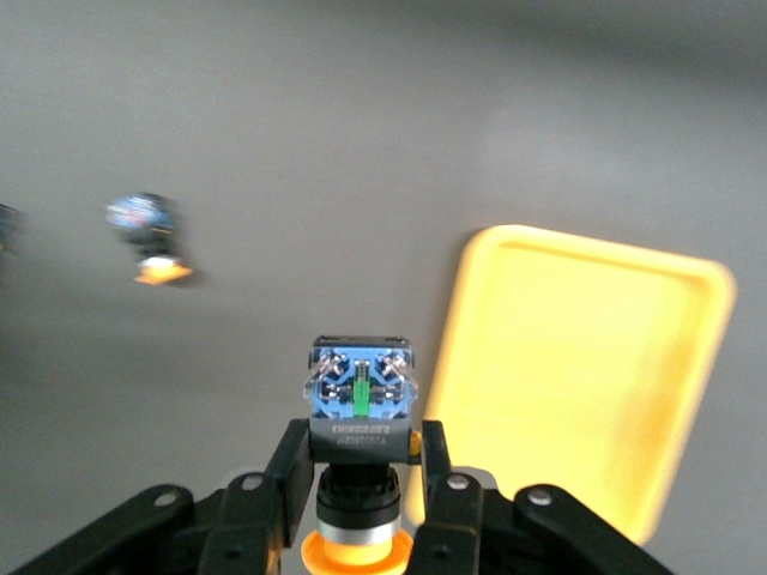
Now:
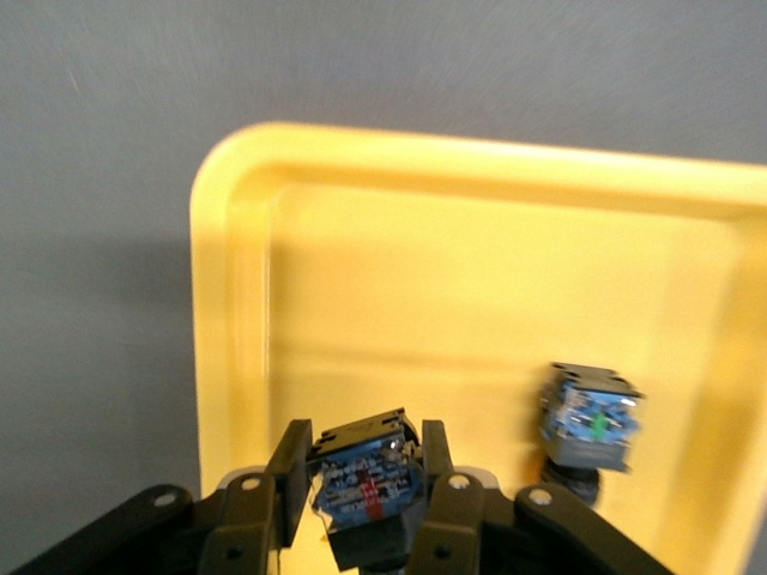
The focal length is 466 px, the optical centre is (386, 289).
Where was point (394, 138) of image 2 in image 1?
[558, 234]
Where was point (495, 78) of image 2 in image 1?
[593, 209]
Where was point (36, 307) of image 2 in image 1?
[355, 293]
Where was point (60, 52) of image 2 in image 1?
[404, 176]
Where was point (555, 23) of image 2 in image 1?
[620, 190]
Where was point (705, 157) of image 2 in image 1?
[675, 251]
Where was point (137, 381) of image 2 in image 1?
[397, 335]
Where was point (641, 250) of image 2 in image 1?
[646, 289]
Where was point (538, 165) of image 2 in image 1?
[613, 250]
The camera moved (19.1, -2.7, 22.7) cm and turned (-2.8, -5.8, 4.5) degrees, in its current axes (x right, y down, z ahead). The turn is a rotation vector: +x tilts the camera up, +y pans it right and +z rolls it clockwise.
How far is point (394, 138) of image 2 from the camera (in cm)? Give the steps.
Match in image 1: (558, 234)
Lens distortion: small
With the camera's turn undone = (558, 234) rotated by (2.8, 5.8, -4.5) degrees = (609, 192)
Parallax in x = 609 - 394 = 215 px
Pixels from centre = 609 - 386 = 223 px
Depth = (focal length * move right - pixels from centre * move ahead) / parallax = (466 * 19.1 - 223 * 22.7) / 215 = (8900.6 - 5062.1) / 215 = 3838.5 / 215 = 17.9 cm
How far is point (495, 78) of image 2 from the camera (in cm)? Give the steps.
Match in image 1: (593, 209)
Lens distortion: small
With the camera's turn undone = (593, 209) rotated by (2.8, 5.8, -4.5) degrees = (647, 161)
Parallax in x = 647 - 495 = 152 px
Pixels from centre = 647 - 386 = 261 px
Depth = (focal length * move right - pixels from centre * move ahead) / parallax = (466 * 19.1 - 261 * 22.7) / 152 = (8900.6 - 5924.7) / 152 = 2975.9 / 152 = 19.6 cm
